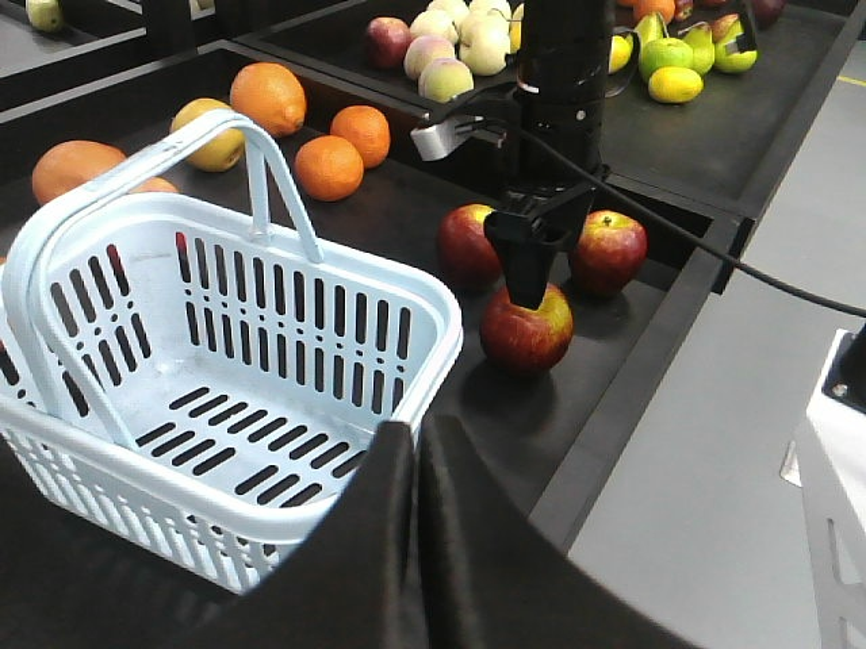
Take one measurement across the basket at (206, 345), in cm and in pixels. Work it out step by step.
Physical size ≈ 23.6 cm
Endpoints: (66, 509), (310, 224)
Size in pixels = √((310 - 66)² + (509 - 224)²) = 375 px
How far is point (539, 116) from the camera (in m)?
0.41
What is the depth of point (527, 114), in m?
0.42
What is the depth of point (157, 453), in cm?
49.1
